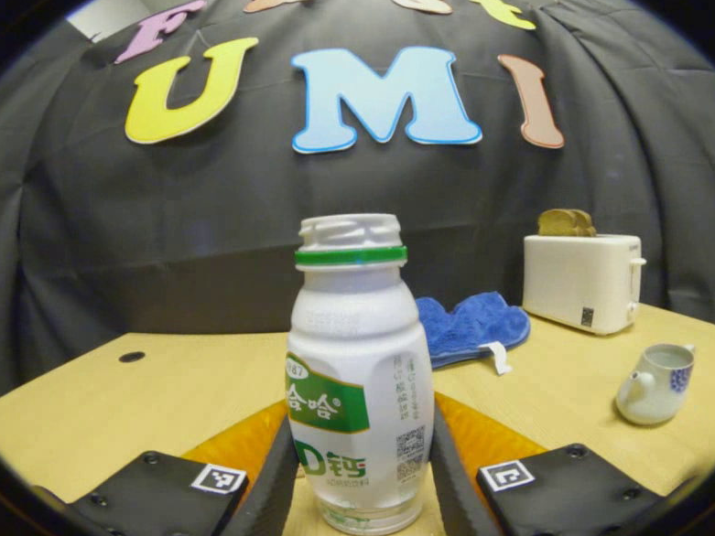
(1) What's the distance to pixel <367, 348> from the camera position (centimetres)?
Solution: 8.7 centimeters from the camera.
(2) How do pixel <347, 274> and pixel <130, 344> compare, which is closer to the camera?
Solution: It looks like pixel <347, 274> is nearer.
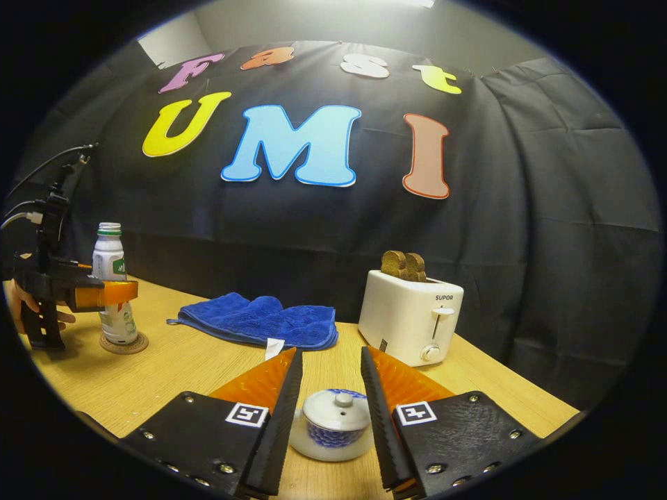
(3) What's the distance to the table @ <171, 368> from the camera position (centimetres)?
Solution: 19.9 centimeters from the camera.
(4) How do pixel <341, 109> and the toaster @ <411, 317> compare, which is closer to the camera?
Solution: It looks like the toaster @ <411, 317> is nearer.
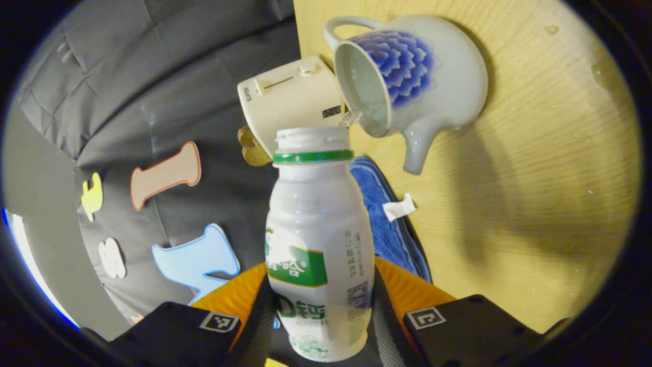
(5) What's the distance to the teapot @ <418, 81> from the camera position (centimetres)?
Solution: 7.7 centimeters from the camera.
(6) How do pixel <370, 138> and pixel <455, 107> compare, which is closer to the camera?
Solution: It looks like pixel <455, 107> is nearer.
